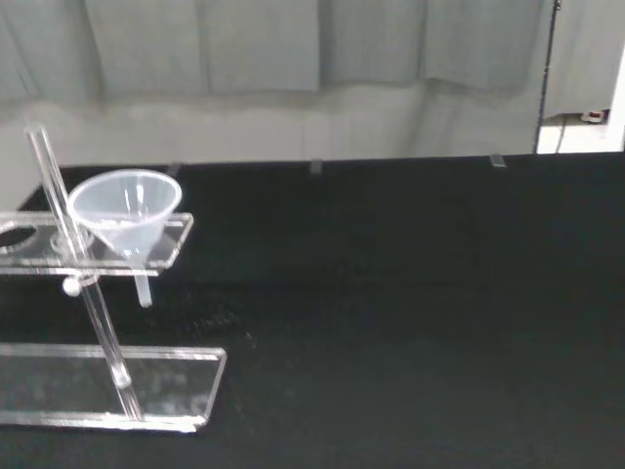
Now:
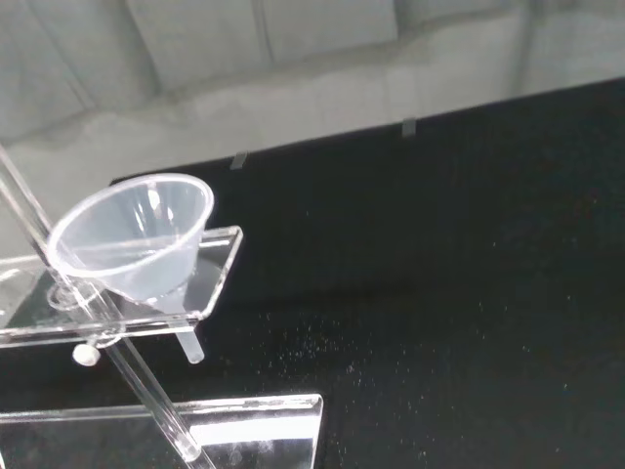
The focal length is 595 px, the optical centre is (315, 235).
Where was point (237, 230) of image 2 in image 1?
[189, 217]
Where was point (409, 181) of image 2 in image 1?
[311, 208]
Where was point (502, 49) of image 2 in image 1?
[400, 116]
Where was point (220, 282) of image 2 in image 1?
[176, 248]
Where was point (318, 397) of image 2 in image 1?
[223, 352]
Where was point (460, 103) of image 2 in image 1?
[362, 153]
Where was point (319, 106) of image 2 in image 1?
[245, 133]
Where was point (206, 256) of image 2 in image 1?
[167, 231]
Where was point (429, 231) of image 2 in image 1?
[320, 247]
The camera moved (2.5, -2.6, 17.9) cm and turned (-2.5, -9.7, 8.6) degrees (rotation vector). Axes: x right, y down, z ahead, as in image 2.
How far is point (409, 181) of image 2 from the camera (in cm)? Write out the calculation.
Match in image 1: (311, 208)
Lens distortion: small
Without the rotation = (311, 208) rotated by (2.5, 9.7, -8.6) degrees = (406, 175)
Shift in y = 175 - 181 = -6 px, too small to triangulate
Estimated depth ≈ 69.5 cm
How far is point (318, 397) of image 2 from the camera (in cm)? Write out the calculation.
Match in image 1: (223, 352)
Lens distortion: small
Without the rotation = (223, 352) rotated by (2.5, 9.7, -8.6) degrees = (341, 329)
Shift in y = 329 - 397 = -68 px
Pixels from centre = 329 - 235 = 94 px
Depth = (focal length × move down - pixels from centre × move ahead) / shift = (595 × (-2.6) - 94 × 17.9) / (-68) = (-1547 - 1682.6) / (-68) = -3229.6 / (-68) = 47.5 cm
